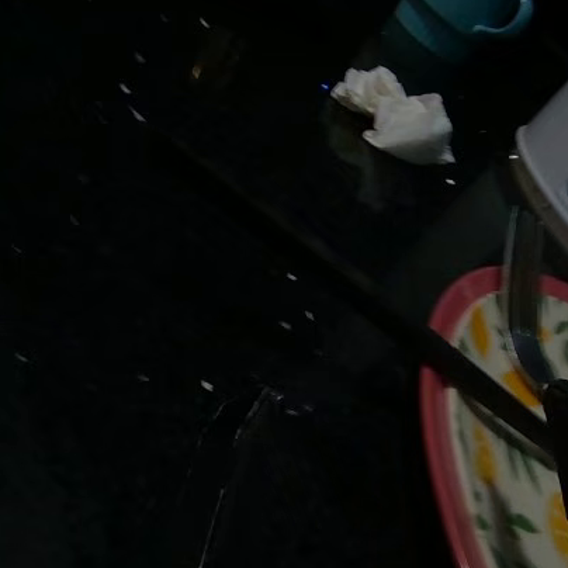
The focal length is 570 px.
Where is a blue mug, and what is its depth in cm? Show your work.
Location: (450, 20)
Endpoints: (404, 25), (526, 25)
Size in pixels = 526 − 404 = 122 px
Real size ≈ 9.9 cm
Distance from the camera = focal length × real size ÷ size in pixels = 570 × 9.9 ÷ 122 = 46.3 cm
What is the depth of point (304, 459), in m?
0.149
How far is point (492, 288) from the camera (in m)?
0.223
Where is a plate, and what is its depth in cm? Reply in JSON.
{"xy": [518, 565], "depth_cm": 15.2}
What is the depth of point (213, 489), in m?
0.077
